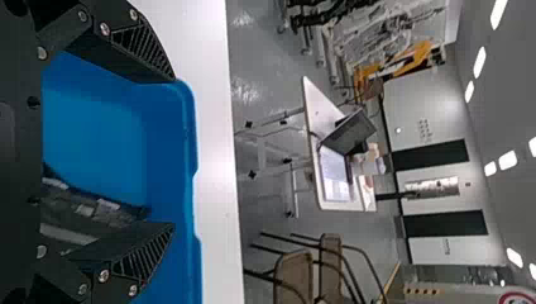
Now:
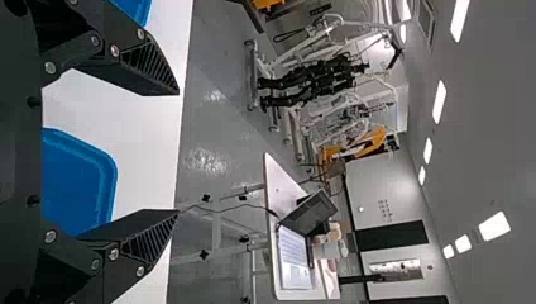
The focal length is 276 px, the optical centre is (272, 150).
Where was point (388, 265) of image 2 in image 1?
[424, 183]
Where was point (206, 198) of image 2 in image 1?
[249, 124]
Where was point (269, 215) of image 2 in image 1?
[311, 137]
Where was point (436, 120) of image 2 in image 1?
[494, 26]
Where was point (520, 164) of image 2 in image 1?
out of view
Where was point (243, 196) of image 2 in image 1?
[284, 121]
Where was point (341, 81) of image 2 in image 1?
out of view
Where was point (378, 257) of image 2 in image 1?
[414, 176]
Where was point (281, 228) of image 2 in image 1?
[322, 148]
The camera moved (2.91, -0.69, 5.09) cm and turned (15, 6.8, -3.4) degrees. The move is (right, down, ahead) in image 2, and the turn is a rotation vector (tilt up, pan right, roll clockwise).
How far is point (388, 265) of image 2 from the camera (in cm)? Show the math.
In image 1: (424, 183)
Lens distortion: small
Without the rotation = (424, 183) rotated by (-15, -6.8, 3.4) degrees = (388, 265)
Shift in x = 388 − 388 = 0 px, too small to triangulate
Estimated depth ≈ 800.4 cm
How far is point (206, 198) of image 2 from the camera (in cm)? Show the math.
In image 1: (249, 124)
Lens distortion: small
Without the rotation = (249, 124) rotated by (-15, -6.8, 3.4) degrees = (214, 195)
Shift in x = 214 − 206 = 8 px, too small to triangulate
Estimated depth ≈ 134.4 cm
